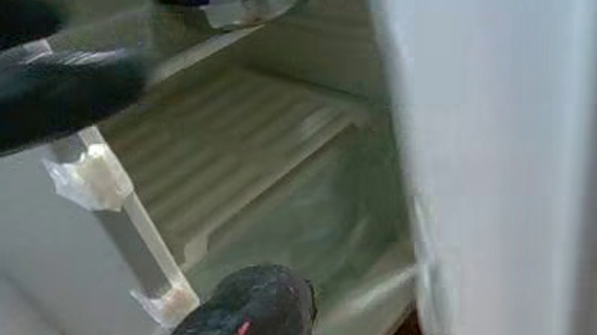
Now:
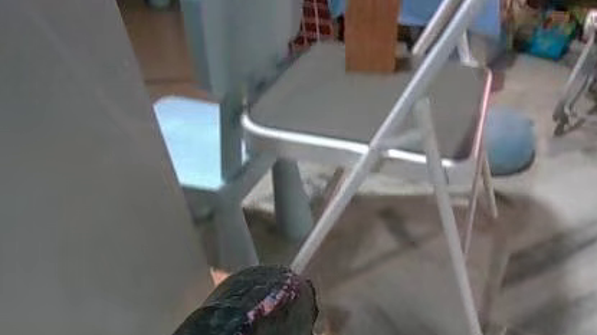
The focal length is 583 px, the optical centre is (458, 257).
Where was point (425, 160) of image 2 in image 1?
out of view
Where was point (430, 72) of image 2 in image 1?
out of view
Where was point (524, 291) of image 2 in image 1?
out of view
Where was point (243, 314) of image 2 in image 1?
on the gripper
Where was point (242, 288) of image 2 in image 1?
on the gripper
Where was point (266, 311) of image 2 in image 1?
on the gripper
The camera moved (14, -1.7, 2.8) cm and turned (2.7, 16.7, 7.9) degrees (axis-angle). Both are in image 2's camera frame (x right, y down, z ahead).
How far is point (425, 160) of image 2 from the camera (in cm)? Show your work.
In image 1: out of view, so can't triangulate
Depth by eye ≈ 88.4 cm
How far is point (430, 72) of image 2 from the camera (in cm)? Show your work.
In image 1: out of view, so can't triangulate
Depth by eye ≈ 78.0 cm
